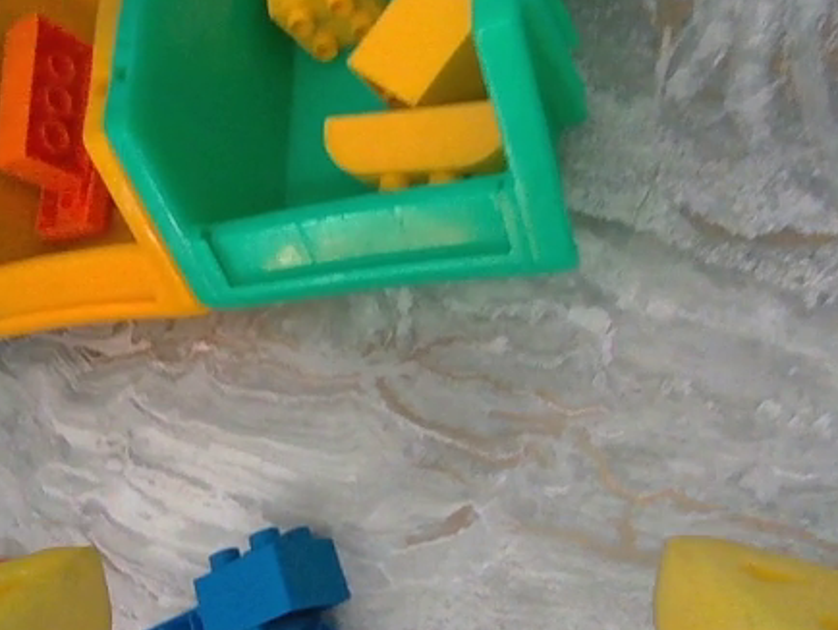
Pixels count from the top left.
Taking the small orange brick located at (47, 60) as reference, the small blue brick located at (290, 572) appears on the right side in the photo.
The vertical direction in the picture that takes the small orange brick located at (47, 60) to the small blue brick located at (290, 572) is down.
